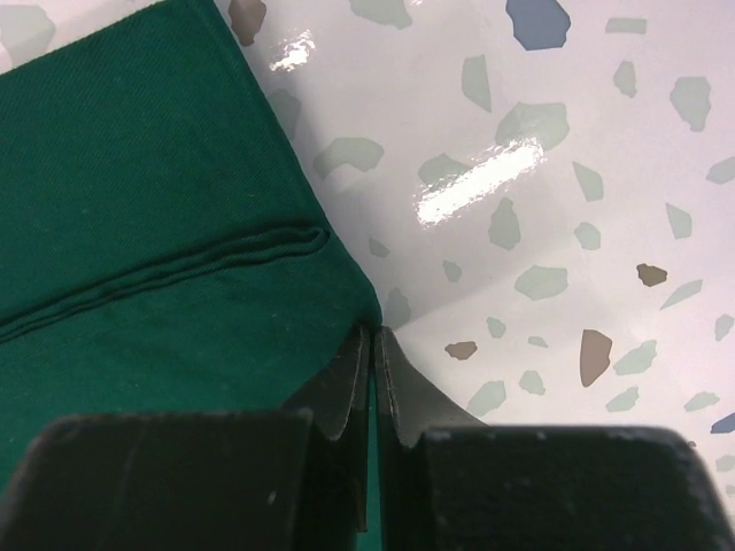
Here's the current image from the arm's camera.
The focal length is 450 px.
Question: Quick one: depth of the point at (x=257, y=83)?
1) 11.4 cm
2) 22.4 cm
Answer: 1

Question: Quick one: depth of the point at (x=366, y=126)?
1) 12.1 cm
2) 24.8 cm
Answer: 1

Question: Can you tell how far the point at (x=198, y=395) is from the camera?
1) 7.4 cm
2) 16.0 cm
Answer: 2

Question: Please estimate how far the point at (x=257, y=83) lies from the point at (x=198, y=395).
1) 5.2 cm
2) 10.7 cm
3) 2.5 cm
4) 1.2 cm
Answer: 2

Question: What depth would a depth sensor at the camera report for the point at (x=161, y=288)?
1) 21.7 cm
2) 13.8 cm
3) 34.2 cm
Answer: 2

